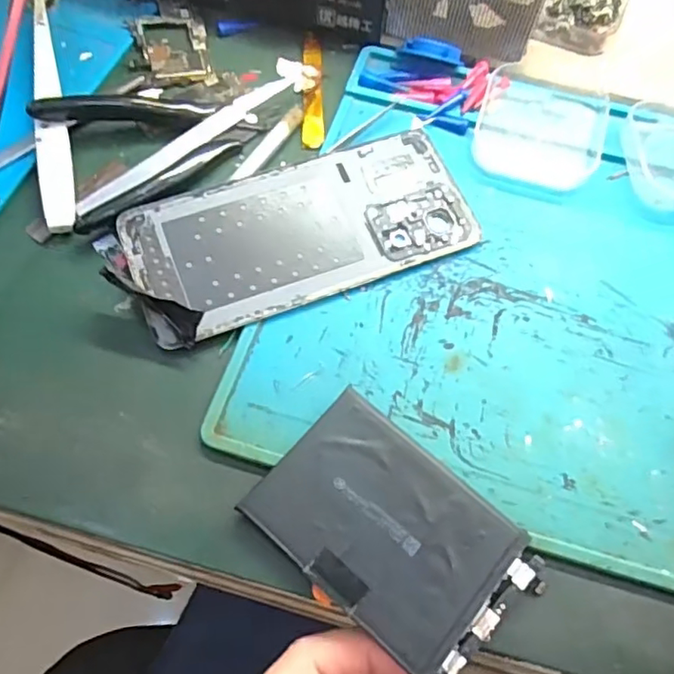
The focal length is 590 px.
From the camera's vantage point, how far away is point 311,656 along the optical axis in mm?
204

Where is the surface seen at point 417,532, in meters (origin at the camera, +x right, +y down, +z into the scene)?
(0.029, 0.071, 0.215)

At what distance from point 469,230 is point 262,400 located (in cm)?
12.8

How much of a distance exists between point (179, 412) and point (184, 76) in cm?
19.5

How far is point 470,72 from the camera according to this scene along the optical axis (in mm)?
328

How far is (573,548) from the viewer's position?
0.720 ft

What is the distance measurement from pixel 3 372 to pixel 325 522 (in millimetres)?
147

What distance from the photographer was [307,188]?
285mm

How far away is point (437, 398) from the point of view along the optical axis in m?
0.247

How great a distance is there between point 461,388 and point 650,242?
0.126 m

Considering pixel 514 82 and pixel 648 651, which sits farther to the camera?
pixel 514 82

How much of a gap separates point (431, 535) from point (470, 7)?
0.915 ft

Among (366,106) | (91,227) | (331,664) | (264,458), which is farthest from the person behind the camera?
(366,106)

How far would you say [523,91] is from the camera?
32.7 cm

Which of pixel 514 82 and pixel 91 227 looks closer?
pixel 91 227

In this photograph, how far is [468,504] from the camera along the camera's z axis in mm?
221

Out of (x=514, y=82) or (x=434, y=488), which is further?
(x=514, y=82)

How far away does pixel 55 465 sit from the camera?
0.229 metres

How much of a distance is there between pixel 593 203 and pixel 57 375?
263 millimetres

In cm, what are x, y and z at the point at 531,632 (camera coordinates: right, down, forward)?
(6.9, 10.5, 21.0)

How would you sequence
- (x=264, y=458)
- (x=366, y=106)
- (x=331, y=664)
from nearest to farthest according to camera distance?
(x=331, y=664) < (x=264, y=458) < (x=366, y=106)

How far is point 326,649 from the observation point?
0.206 meters

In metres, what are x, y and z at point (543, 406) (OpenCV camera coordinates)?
(0.086, 0.029, 0.247)
